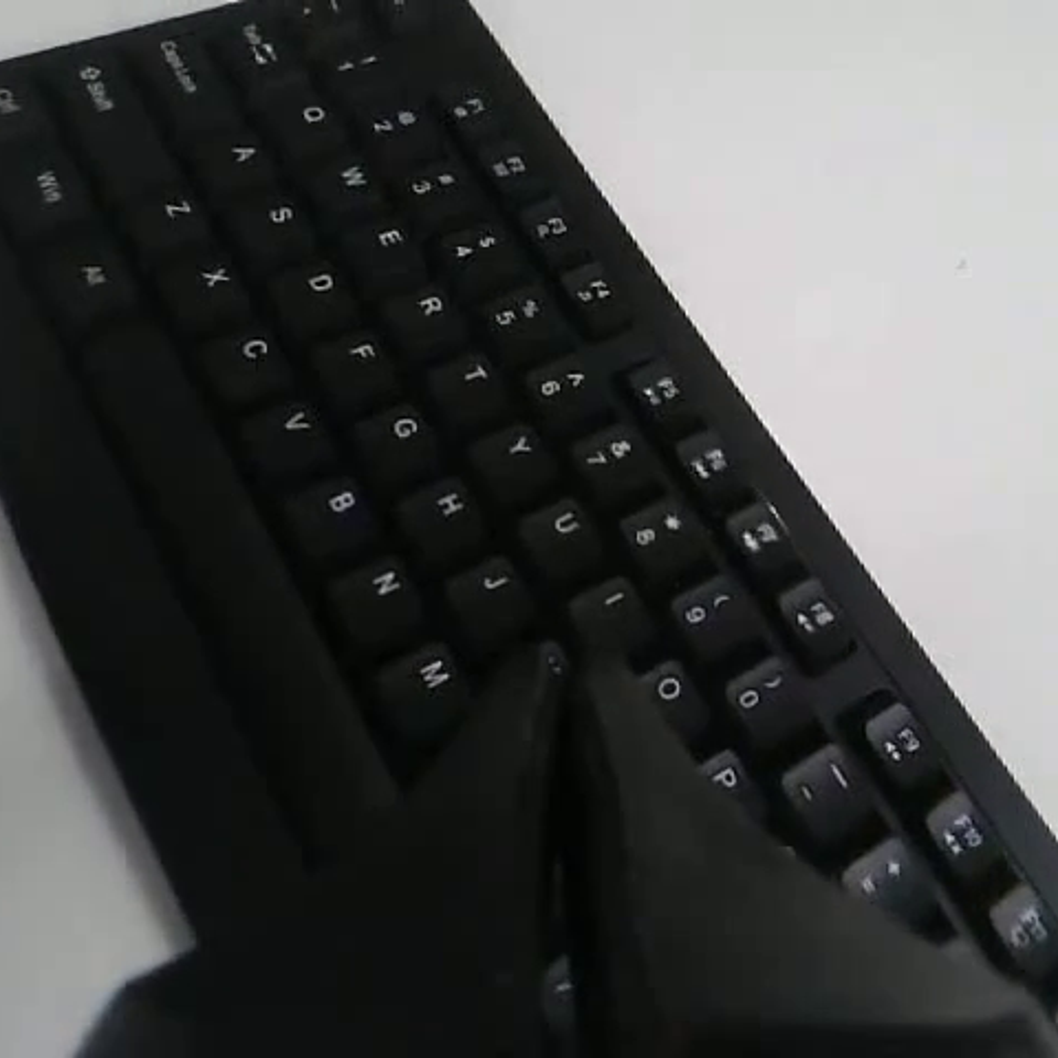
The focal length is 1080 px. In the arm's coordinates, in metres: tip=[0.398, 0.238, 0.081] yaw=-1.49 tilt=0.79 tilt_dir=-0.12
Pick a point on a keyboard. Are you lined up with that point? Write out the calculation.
Keyboard: pixel (344, 406)
Going straight down, the gripper lands at: (441, 863)
Gap right in the picture ≈ -0.027 m
Gap up in the picture ≈ 0.086 m
Picture right, in the arm's axes = (cos(yaw), sin(yaw)) = (cos(-1.49), sin(-1.49)) = (0.081, -0.997)
Picture up, in the arm's axes = (-sin(yaw), cos(yaw)) = (0.997, 0.081)
Move = gap right × picture right + gap up × picture up = -0.027 × (0.081, -0.997) + 0.086 × (0.997, 0.081) = (0.084, 0.034) m
Target = tip + move = (0.398, 0.238) + (0.084, 0.034) = (0.482, 0.272) m
Distance to move = √(0.084² + 0.034²) = 0.091 m
Lined up (within 0.02 m)? 0.091 ≥ 0.02, so no
